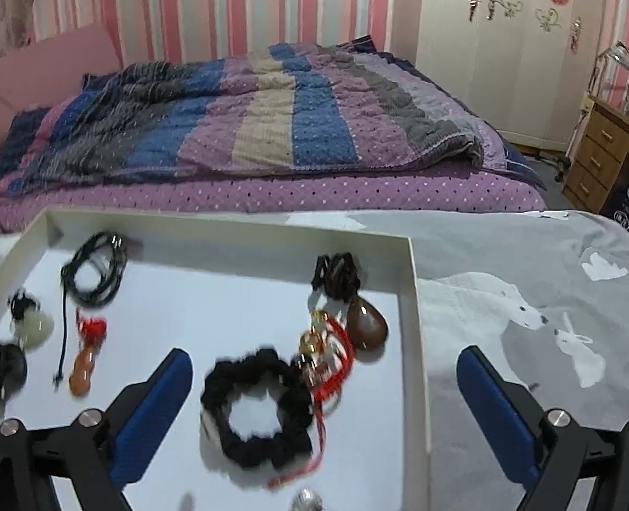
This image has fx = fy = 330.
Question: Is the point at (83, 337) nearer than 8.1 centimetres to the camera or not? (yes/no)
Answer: No.

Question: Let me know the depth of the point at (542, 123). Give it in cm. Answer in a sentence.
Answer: The camera sees the point at (542, 123) at a depth of 202.7 centimetres.

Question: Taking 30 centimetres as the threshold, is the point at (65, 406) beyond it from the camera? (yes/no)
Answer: No.

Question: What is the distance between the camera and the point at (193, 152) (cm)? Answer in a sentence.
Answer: The picture puts the point at (193, 152) at a depth of 84.0 centimetres.

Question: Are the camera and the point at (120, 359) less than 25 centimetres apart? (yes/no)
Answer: Yes.

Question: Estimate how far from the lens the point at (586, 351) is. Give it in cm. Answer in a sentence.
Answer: Looking through the camera, the point at (586, 351) is about 18.1 centimetres away.

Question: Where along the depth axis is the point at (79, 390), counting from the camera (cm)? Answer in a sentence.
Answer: In this image, the depth of the point at (79, 390) is roughly 15.7 centimetres.

